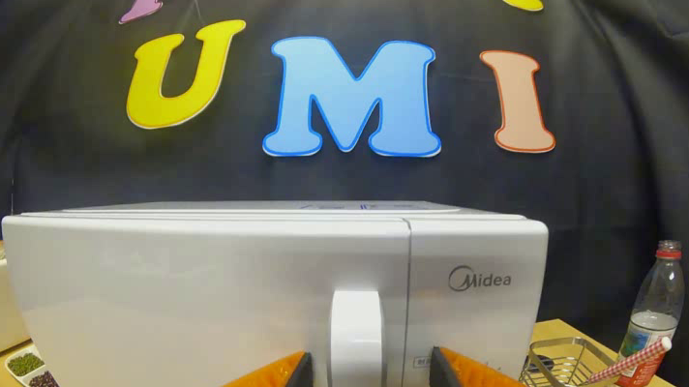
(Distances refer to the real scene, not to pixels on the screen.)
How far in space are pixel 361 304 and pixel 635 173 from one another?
0.811 metres

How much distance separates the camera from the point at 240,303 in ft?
0.393

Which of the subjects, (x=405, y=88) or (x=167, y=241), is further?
(x=405, y=88)

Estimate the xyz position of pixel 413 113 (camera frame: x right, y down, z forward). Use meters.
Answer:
(0.127, -0.175, 0.572)

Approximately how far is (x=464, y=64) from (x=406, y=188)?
342 millimetres

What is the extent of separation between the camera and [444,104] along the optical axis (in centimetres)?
57.6

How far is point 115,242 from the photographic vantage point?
126mm

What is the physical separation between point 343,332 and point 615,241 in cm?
73.2

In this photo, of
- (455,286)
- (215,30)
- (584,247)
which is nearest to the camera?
(455,286)

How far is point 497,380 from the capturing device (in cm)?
8.7

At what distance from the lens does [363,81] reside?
582 mm

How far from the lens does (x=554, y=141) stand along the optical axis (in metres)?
0.563

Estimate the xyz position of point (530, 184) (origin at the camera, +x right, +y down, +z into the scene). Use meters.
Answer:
(0.365, -0.030, 0.551)

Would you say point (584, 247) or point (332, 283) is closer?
point (332, 283)

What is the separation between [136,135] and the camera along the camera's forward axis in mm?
578

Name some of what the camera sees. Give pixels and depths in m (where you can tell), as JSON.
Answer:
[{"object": "clear water bottle", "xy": [655, 304]}, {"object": "small divided dish", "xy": [34, 372]}, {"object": "white microwave", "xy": [198, 323], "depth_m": 0.121}, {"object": "red-striped straw", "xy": [629, 362]}, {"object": "wire basket", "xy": [566, 367]}]

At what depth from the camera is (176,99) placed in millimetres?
586

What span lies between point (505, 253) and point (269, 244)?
0.312ft
